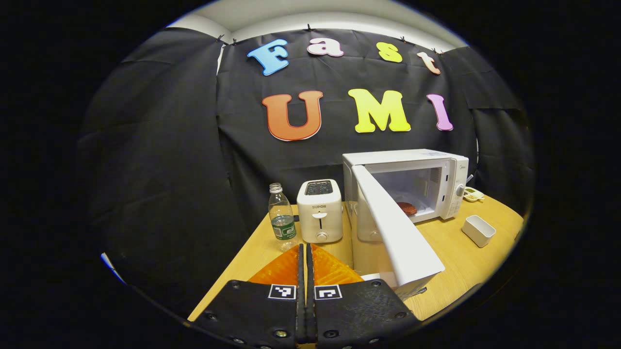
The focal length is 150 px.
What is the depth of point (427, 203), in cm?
44.6
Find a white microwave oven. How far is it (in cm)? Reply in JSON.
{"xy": [405, 186], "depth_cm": 59.0}
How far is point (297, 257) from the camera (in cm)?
11.1
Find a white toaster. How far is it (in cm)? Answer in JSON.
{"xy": [319, 211], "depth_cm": 40.1}
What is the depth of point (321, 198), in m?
0.40
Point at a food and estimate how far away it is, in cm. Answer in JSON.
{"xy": [407, 208], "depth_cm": 43.0}
